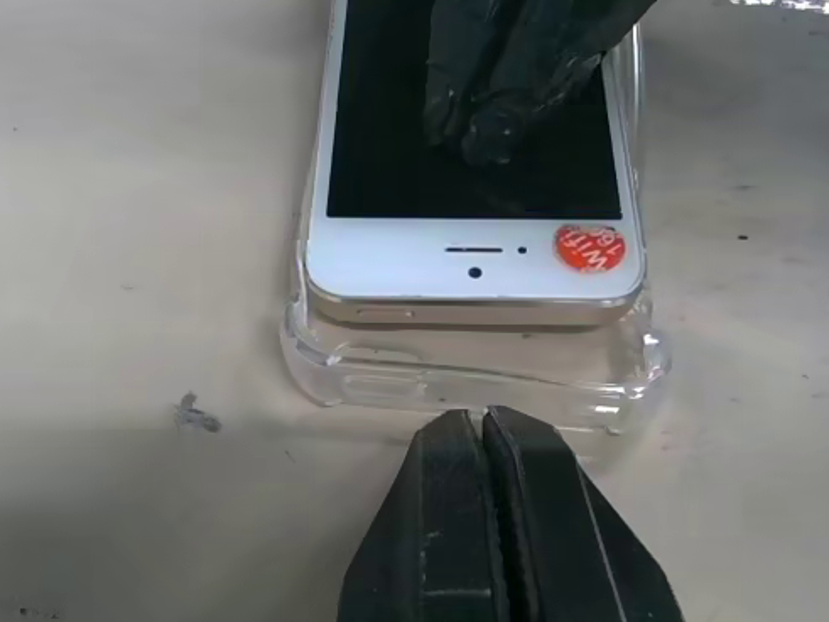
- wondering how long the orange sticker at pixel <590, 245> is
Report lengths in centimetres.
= 1.1
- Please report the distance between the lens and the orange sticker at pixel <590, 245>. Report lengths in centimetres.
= 11.0
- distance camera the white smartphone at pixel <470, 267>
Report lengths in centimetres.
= 10.9
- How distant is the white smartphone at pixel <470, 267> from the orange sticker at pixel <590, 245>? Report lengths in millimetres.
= 20
